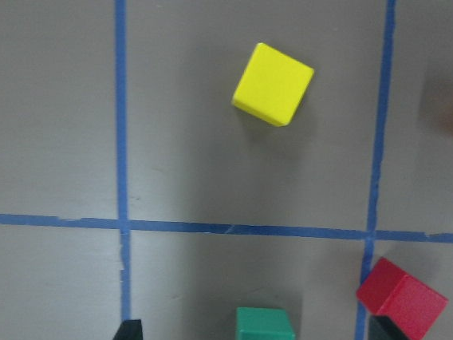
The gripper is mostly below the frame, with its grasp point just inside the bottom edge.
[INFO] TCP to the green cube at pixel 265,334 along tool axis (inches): 6.9
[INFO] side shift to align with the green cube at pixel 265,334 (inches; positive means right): +1.0
